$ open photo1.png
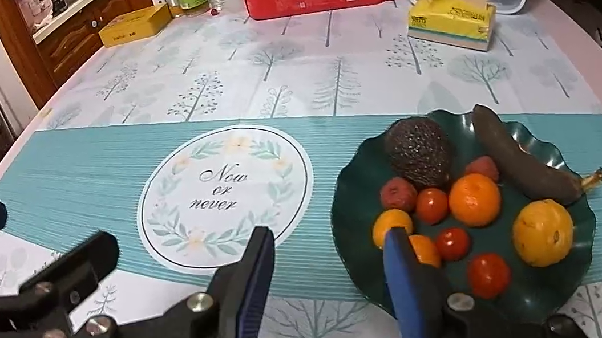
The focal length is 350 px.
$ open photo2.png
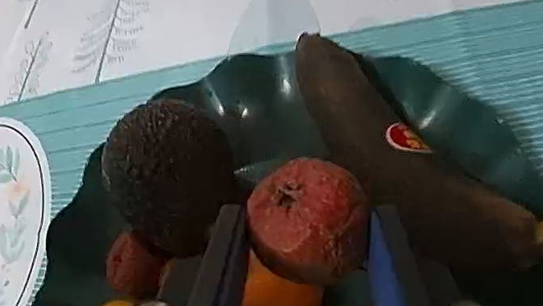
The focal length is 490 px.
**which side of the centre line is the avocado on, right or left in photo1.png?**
Right

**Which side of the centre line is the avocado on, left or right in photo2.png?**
Left

